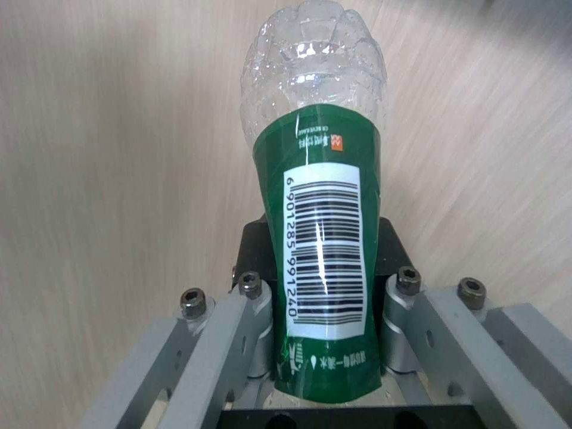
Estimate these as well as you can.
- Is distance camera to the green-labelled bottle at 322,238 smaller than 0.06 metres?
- Nope.
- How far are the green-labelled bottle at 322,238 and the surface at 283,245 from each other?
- Just about 0.013 metres.
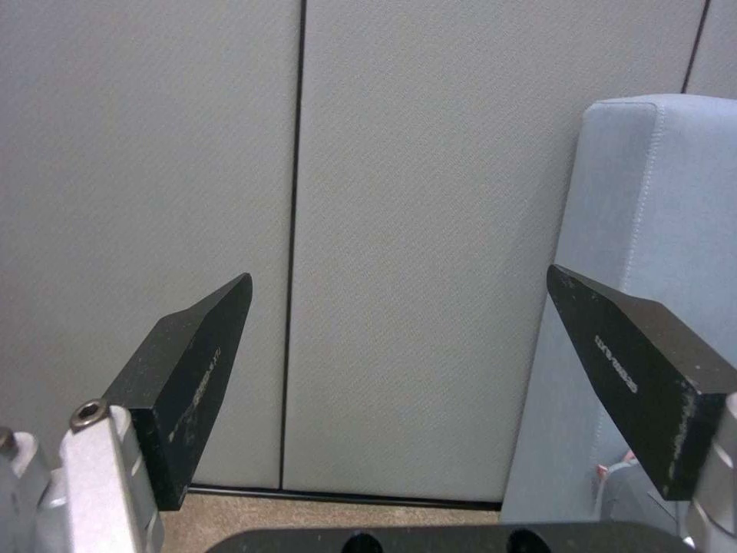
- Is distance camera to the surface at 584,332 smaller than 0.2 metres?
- Yep.
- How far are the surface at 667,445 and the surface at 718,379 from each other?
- Just about 0.014 metres.
